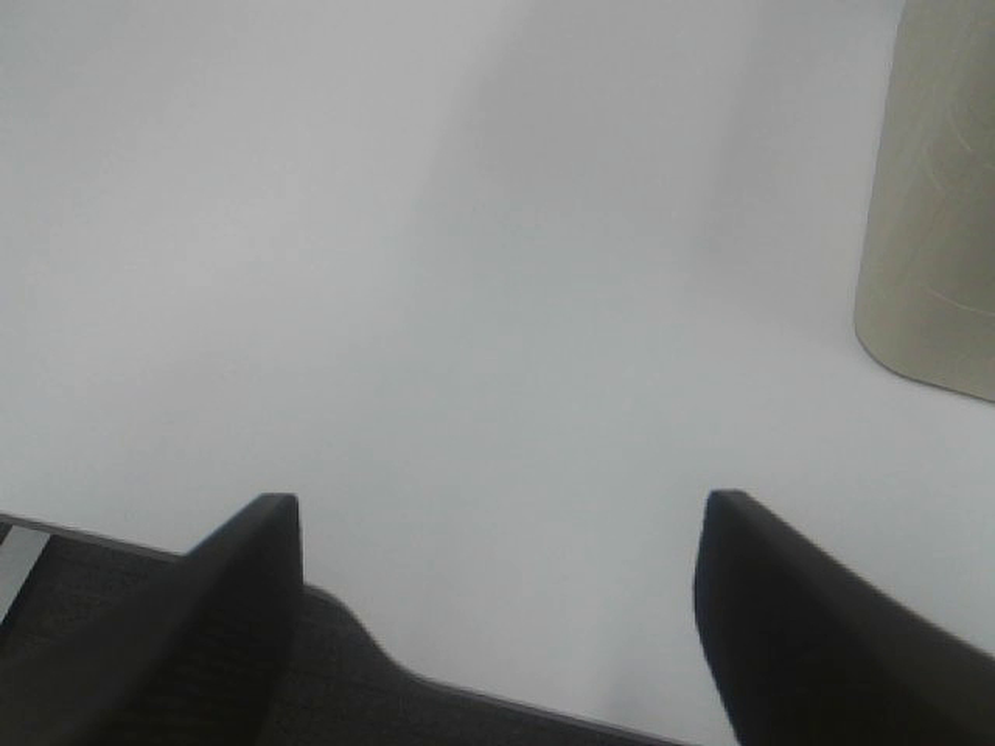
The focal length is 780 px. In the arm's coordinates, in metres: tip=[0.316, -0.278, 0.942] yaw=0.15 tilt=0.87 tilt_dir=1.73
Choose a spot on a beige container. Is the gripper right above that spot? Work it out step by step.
Beige container: pixel (933, 204)
Where the gripper would land: (490, 687)
Error right in the image ≈ 0.166 m
Error up in the image ≈ 0.158 m
Image right, in the arm's axes = (cos(yaw), sin(yaw)) = (cos(0.15), sin(0.15)) = (0.989, 0.149)
Image up, in the arm's axes = (-sin(yaw), cos(yaw)) = (-0.149, 0.989)
Move = error right · image right + error up · image up = 0.166 · (0.989, 0.149) + 0.158 · (-0.149, 0.989) = (0.141, 0.181) m
Goal = tip + move = (0.316, -0.278) + (0.141, 0.181) = (0.457, -0.097) m
Distance to move = √(0.141² + 0.181²) = 0.229 m
Lined up (within 0.02 m)? 0.229 ≥ 0.02, so no
